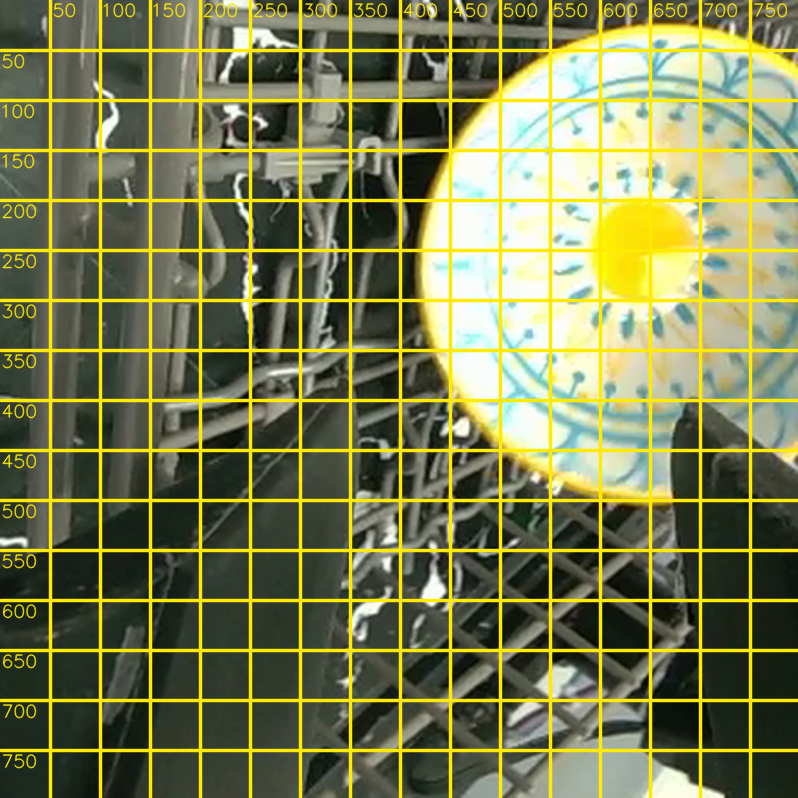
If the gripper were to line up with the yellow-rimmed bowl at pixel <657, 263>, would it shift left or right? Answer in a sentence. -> To reach the yellow-rimmed bowl at pixel <657, 263>, the hand has to go right.
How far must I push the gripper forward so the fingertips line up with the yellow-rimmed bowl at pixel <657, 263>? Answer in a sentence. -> The along-axis distance from the fingertips to the yellow-rimmed bowl at pixel <657, 263> works out to 4.0 inches.
